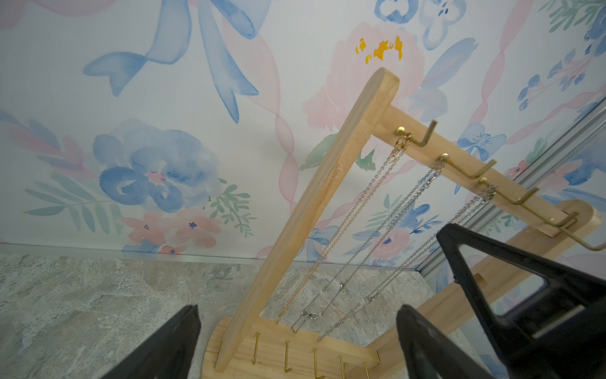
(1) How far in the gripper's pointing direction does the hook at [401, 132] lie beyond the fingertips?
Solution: around 82mm
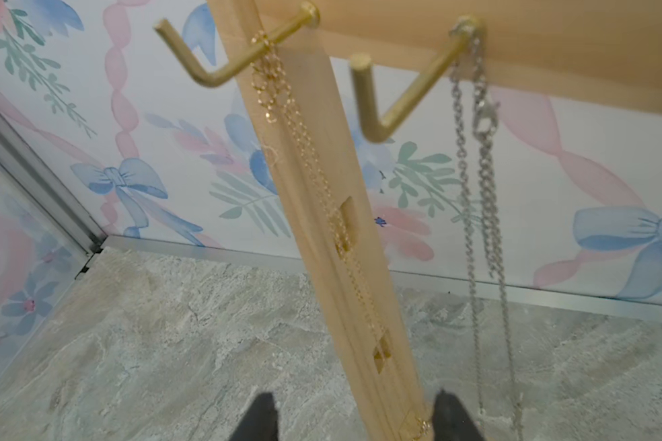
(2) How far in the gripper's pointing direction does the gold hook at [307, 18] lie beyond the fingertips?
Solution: around 49mm
